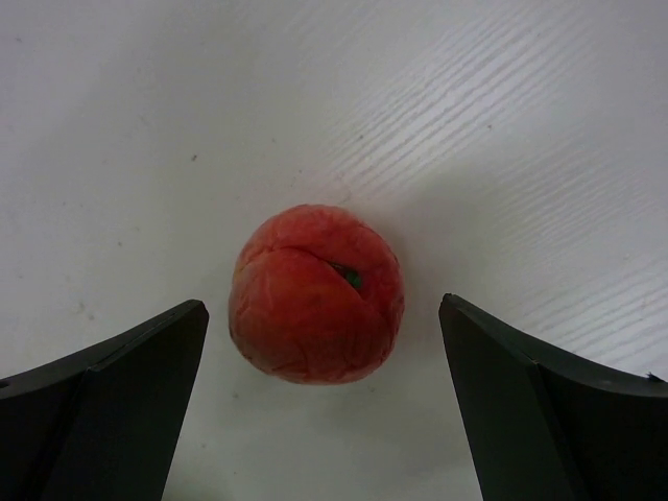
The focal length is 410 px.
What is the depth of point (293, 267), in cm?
12.6
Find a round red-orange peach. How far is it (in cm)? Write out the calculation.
Position in the image: (316, 305)
Edges: (316, 206), (316, 383)
Span in the image = 383 - 206 = 177 px
True span: about 5.9 cm
Distance = focal length * true span / span in the image = 410 * 5.9 / 177 = 13.7 cm
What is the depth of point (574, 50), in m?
0.148
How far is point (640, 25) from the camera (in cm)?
14.3
